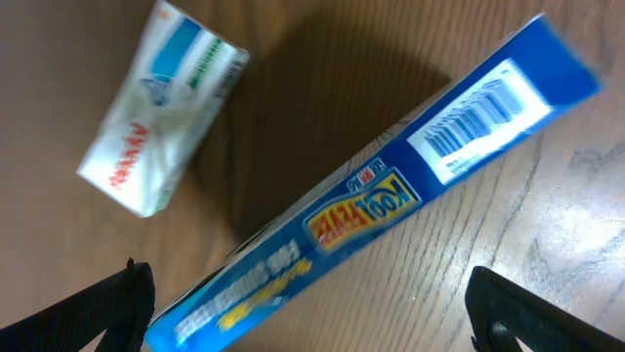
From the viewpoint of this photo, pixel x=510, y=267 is 8 inches away.
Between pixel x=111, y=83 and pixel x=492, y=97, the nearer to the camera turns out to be pixel x=492, y=97.
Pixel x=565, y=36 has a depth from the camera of 7 inches.
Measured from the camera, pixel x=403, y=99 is 7 inches away.
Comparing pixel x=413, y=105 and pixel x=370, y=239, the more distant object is pixel x=413, y=105.
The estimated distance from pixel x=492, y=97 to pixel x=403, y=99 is 4 inches.
